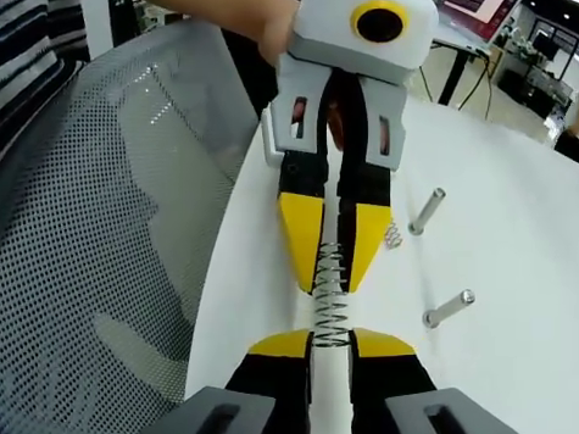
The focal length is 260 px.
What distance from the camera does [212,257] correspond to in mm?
221

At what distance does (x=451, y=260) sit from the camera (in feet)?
0.728

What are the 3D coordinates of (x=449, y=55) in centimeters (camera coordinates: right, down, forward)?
(275.1, -296.5, 331.6)

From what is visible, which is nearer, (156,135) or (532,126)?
(156,135)

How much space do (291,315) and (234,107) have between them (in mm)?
267

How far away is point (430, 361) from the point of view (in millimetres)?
162

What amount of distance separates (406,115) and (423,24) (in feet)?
1.147

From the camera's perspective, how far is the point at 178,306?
214 mm

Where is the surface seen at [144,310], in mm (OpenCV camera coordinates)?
(-125, 77, 184)

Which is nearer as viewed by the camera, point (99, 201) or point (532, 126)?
point (99, 201)

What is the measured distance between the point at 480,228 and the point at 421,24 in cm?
25.6

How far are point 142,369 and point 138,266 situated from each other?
0.287 feet

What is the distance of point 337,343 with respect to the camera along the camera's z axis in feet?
0.374

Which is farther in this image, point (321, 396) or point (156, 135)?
point (156, 135)

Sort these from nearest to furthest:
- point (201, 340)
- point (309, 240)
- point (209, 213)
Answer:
point (309, 240) → point (201, 340) → point (209, 213)

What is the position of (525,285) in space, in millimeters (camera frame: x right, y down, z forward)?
(270, 81, 197)

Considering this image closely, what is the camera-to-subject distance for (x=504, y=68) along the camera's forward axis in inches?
115.78

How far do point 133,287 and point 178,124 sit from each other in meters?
0.164

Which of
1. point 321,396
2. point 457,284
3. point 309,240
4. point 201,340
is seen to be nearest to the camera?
point 309,240

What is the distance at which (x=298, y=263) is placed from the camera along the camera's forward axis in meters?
0.120

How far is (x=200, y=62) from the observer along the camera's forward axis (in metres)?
0.251

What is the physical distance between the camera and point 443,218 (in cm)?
25.4

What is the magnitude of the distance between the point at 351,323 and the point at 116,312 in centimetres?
18.8
